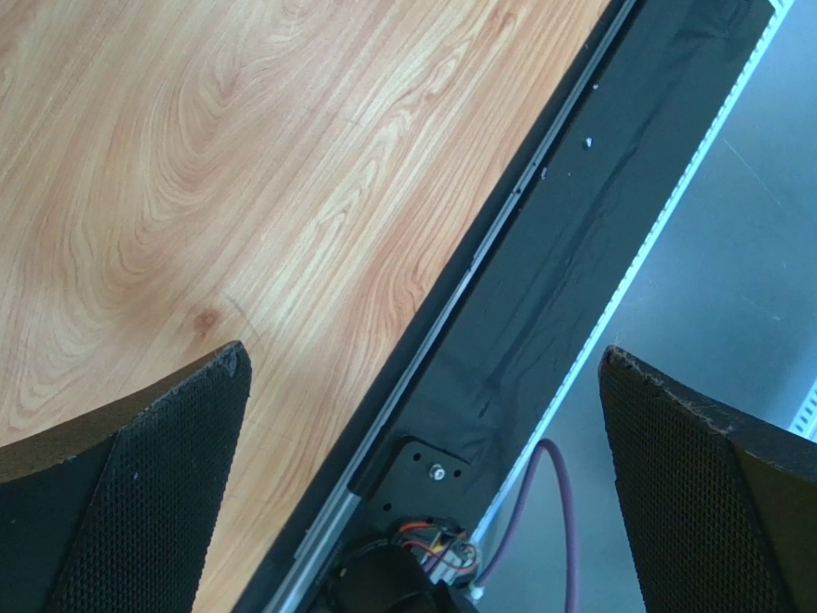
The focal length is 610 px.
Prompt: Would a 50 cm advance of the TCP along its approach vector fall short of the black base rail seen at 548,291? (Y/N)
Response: N

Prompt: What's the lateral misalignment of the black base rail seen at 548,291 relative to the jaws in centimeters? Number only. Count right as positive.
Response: +9.0

